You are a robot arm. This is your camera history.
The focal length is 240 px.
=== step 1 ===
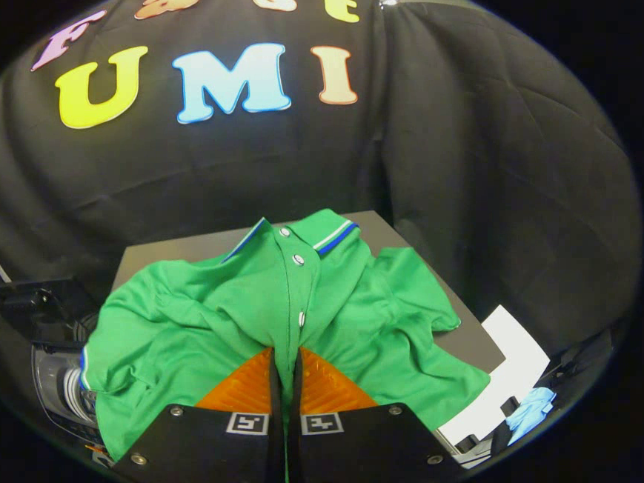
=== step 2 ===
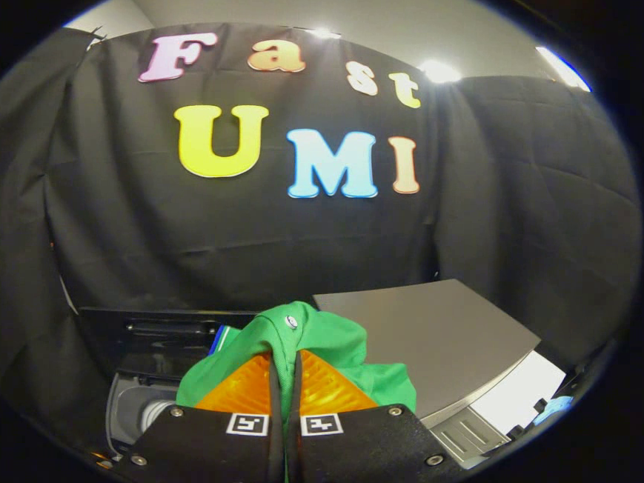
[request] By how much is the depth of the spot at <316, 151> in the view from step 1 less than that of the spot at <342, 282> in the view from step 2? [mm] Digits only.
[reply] 238
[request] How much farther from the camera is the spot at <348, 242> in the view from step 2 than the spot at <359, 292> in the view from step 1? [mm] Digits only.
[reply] 808
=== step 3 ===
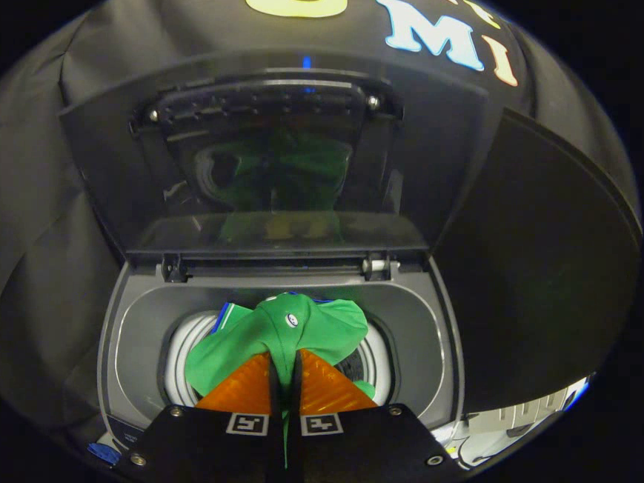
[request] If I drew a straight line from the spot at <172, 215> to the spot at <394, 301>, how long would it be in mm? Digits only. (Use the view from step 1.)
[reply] 763
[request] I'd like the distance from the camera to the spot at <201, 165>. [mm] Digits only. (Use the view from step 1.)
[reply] 668
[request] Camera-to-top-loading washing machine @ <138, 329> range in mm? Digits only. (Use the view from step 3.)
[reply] 183
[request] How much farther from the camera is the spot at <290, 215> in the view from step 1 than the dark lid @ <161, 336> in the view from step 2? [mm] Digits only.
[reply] 574
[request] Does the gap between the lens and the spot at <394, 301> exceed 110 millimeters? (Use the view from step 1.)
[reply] Yes
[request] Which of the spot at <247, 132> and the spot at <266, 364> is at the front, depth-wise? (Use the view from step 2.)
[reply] spot at <266, 364>
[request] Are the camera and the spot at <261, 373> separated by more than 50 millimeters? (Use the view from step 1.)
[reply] Yes
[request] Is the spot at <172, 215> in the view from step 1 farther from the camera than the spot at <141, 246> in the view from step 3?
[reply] Yes
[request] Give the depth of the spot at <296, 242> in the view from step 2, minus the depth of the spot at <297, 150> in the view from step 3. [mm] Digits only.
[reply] 746
